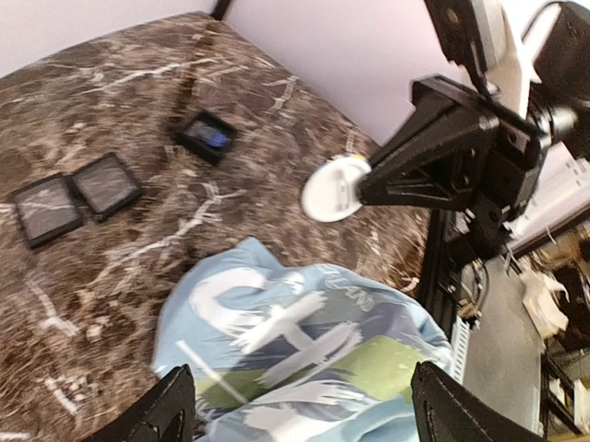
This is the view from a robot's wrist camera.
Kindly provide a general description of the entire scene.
The photograph looks down on a brown, marbled surface holding a crumpled light blue item with white lettering and green patches, two dark square objects side by side, and a small black object with a blue area. A black robotic gripper extends in from the upper right near a round white object, and further dark gripper parts appear at the bottom edge. A pale wall runs along the top, and a grey floor with some clutter is visible at the right.
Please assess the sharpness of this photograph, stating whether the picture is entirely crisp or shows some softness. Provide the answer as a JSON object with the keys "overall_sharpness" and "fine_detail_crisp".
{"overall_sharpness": "somewhat soft", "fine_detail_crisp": false}
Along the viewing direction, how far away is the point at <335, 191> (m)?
0.164 metres
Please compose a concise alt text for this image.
A black robotic gripper reaches over a brown marbled surface near a white object and a crumpled light blue item.
